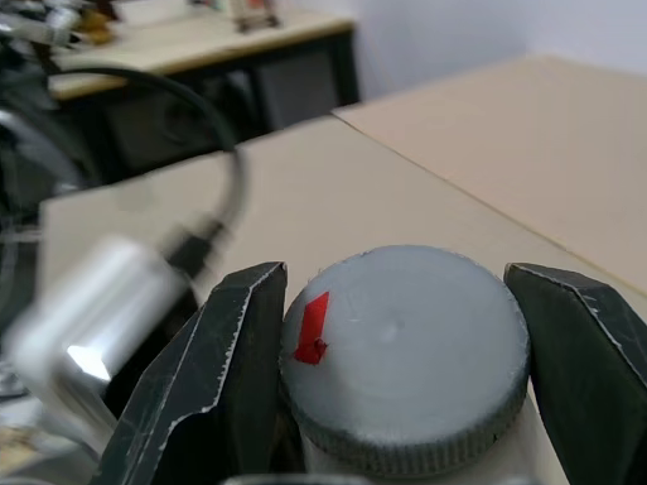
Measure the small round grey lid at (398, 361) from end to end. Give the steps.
Real size ~ 4.3 cm
Edges: (281, 361), (529, 361)
Size in pixels = 529 - 281 = 248 px
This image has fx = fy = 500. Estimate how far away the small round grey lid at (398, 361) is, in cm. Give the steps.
Distance = focal length * real size / size in pixels = 500 * 4.3 / 248 = 8.7 cm
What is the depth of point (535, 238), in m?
0.405
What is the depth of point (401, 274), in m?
0.101
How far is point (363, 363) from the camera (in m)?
0.087
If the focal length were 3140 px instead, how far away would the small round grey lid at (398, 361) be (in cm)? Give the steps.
Distance = focal length * real size / size in pixels = 3140 * 4.3 / 248 = 54.4 cm
